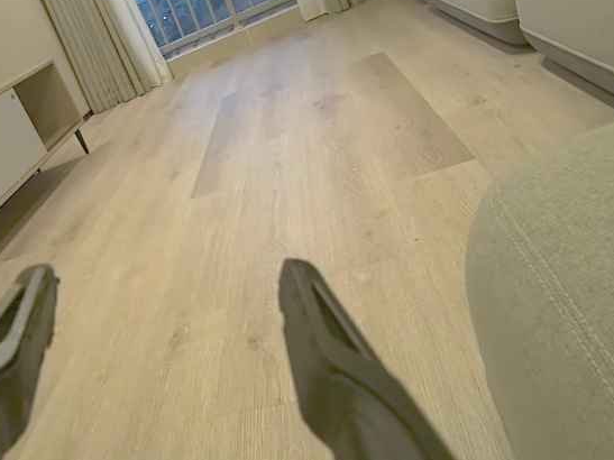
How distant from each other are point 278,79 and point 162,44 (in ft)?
5.270

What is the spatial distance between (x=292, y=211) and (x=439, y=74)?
0.793 meters

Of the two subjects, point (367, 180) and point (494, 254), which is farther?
point (367, 180)

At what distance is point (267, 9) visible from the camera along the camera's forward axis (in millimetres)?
3777

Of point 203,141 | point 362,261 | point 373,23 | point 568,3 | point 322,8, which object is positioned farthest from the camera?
point 322,8

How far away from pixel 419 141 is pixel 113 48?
272.3 centimetres

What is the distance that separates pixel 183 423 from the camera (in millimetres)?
869

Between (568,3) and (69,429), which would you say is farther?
(568,3)

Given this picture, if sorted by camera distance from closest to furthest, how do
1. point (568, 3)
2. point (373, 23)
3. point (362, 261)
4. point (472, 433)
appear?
point (472, 433), point (362, 261), point (568, 3), point (373, 23)

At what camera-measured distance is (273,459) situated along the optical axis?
77.3cm

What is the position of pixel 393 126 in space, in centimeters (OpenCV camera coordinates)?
(23.1, -28.7, 163.1)

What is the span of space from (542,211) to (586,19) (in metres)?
0.988

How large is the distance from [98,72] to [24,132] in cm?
166.7

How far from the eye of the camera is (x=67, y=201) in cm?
209.2

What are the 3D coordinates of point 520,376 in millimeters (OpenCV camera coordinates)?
(120, 85, 372)

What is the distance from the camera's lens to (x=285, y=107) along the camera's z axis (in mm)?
2143

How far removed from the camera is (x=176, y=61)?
3694mm

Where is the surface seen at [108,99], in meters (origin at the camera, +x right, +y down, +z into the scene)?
(-1.345, -0.900, 3.642)

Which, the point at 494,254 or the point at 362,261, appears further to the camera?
the point at 362,261

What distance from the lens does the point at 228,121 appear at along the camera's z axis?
225.0 cm

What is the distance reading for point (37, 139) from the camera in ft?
7.067

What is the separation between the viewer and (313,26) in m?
3.421

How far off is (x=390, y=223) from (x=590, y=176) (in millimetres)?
752
